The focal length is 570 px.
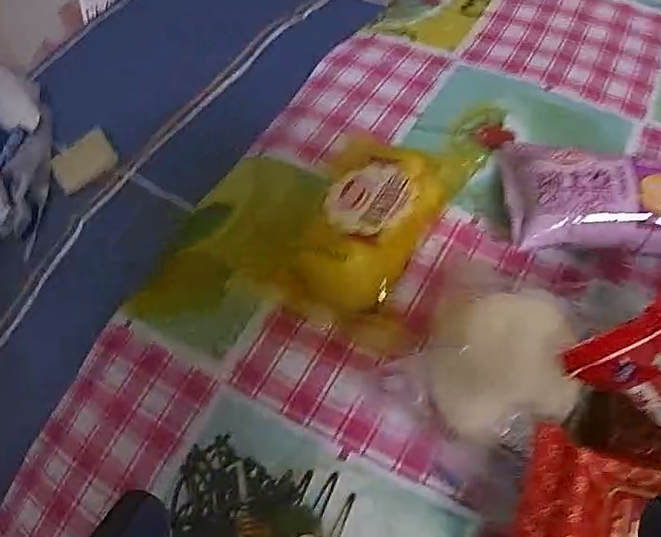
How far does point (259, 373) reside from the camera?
241 mm

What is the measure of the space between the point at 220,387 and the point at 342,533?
82 mm

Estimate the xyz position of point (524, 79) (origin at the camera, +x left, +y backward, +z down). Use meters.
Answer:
(-0.116, -0.326, -0.120)

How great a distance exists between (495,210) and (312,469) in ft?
0.50

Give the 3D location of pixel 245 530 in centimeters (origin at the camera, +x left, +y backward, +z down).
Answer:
(3.6, -20.5, 10.1)

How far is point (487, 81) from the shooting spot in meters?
0.33

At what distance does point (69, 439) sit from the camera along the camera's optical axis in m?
0.23

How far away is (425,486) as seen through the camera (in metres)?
0.20

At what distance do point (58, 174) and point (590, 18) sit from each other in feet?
1.21

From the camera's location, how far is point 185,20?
0.42m

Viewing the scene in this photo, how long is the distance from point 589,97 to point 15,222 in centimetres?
33.9

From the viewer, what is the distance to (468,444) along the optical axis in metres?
0.21

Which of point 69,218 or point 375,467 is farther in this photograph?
point 69,218

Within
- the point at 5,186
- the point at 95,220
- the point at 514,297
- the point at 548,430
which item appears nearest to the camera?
the point at 548,430

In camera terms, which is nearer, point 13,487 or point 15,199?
point 13,487

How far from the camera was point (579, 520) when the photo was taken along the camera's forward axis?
0.493ft

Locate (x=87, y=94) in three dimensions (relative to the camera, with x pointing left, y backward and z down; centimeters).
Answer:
(18.2, -38.3, -13.1)

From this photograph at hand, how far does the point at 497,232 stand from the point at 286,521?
162 millimetres

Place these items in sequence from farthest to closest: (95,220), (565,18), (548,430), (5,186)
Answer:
(565,18) → (95,220) → (5,186) → (548,430)

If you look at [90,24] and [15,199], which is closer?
[15,199]

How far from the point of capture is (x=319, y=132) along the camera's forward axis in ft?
1.04

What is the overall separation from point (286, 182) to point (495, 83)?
0.466 ft

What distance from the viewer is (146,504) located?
0.308 ft
